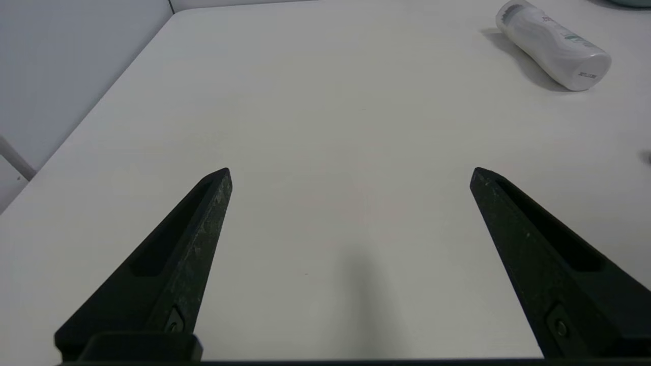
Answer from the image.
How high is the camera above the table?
Approx. 17.7 centimeters.
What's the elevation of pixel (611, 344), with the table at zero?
Approx. 10.8 centimeters.
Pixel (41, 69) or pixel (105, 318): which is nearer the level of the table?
Pixel (41, 69).
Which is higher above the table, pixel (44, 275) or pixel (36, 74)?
Pixel (36, 74).
